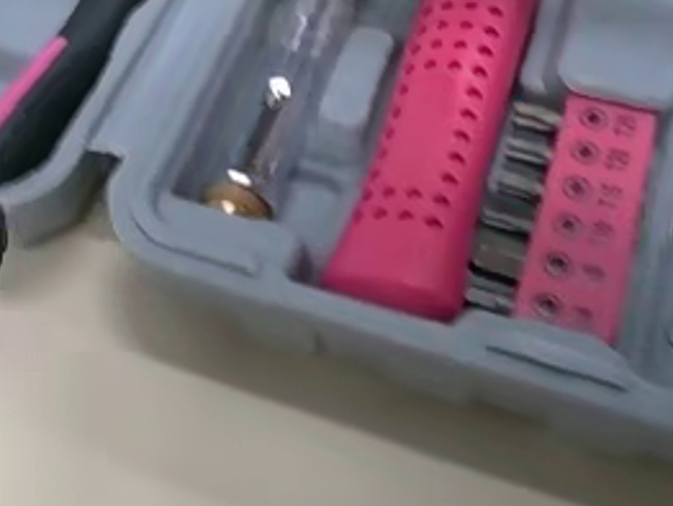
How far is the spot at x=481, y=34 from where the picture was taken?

7.0 inches

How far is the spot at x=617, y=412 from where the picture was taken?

5.7 inches

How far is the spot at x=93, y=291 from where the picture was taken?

6.9 inches

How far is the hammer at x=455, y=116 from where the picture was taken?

6.7 inches

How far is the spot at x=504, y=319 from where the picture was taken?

6.1 inches

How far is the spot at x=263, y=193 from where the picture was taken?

6.8 inches

